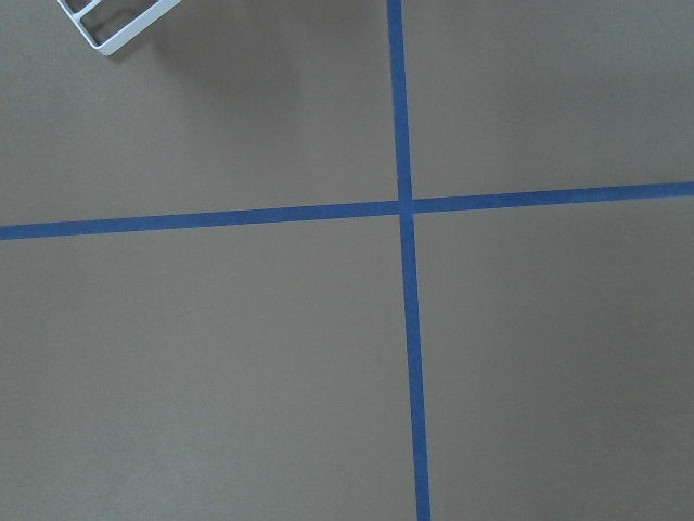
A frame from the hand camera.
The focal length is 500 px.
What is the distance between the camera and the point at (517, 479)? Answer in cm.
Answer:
approximately 36.1 centimetres
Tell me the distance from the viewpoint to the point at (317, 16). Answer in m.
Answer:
approximately 0.346 metres
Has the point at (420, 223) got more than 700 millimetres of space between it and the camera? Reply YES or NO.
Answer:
NO
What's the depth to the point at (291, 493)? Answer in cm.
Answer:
approximately 36.5 centimetres
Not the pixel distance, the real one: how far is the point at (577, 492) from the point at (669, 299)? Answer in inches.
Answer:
approximately 6.0 inches
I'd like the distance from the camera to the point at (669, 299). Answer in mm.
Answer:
approximately 352 millimetres
